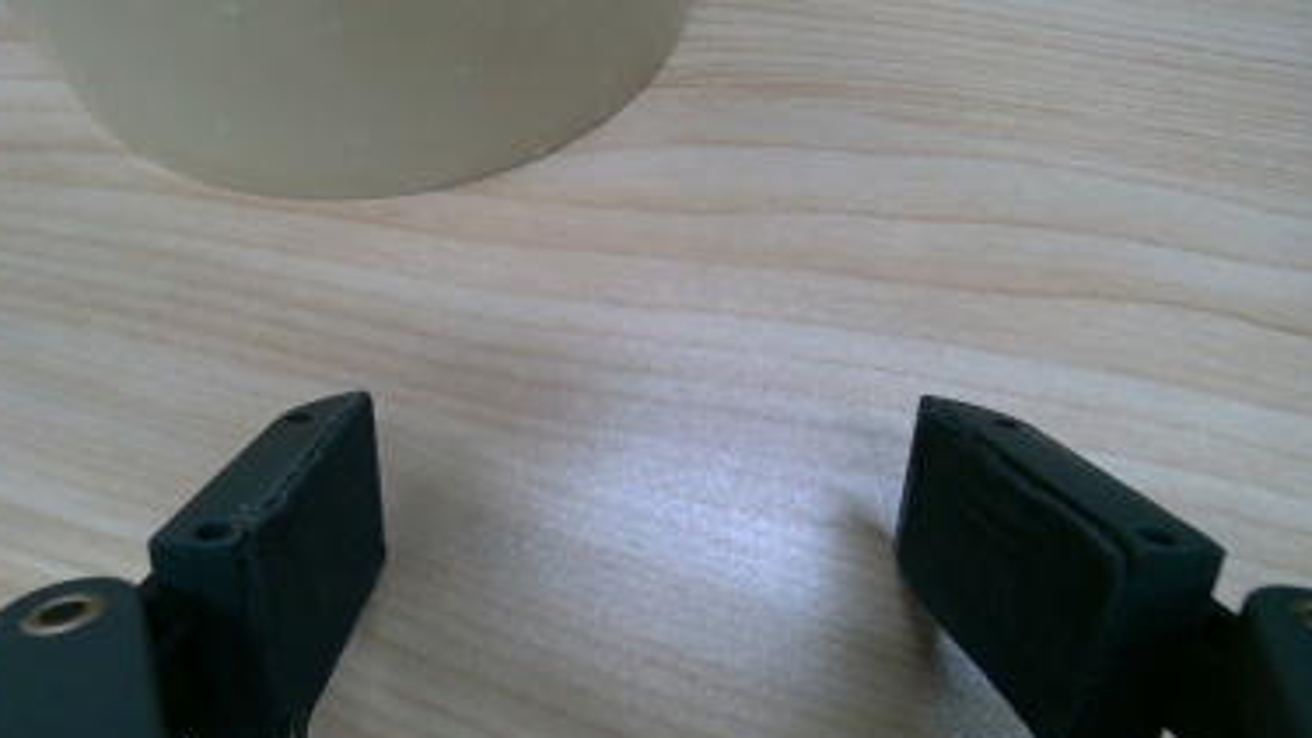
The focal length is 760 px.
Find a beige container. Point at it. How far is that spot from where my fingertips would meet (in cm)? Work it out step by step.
Where the fingertips would meet: at (639, 463), depth ≈ 11.2 cm
Beige container: at (288, 96), depth ≈ 11.4 cm
Forward = object depth - fingertip depth = 11.4 - 11.2 = 0.2 cm
Right of the fingertips ≈ -5.2 cm
Down from the fingertips ≈ -5.5 cm
Straight-line distance = √(forward² + right² + down²) = √(0.2² + (-5.2)² + (-5.5)²) = 7.6 cm
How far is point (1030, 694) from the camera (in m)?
0.071
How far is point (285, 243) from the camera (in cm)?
12.9
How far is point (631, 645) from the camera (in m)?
0.098
